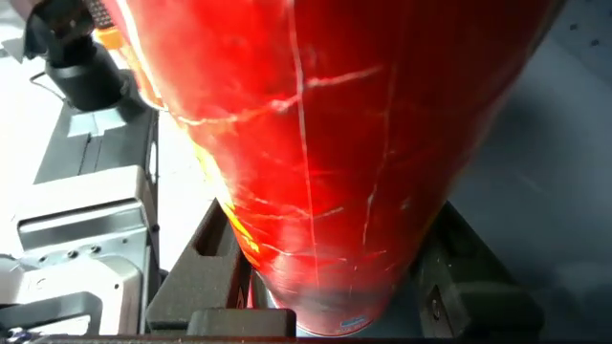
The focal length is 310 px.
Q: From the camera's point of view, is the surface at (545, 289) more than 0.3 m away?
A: Nope.
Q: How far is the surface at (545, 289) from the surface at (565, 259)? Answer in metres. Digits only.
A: 0.024
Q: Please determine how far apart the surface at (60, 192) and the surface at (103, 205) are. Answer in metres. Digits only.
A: 0.059
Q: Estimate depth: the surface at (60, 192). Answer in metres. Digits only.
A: 0.373
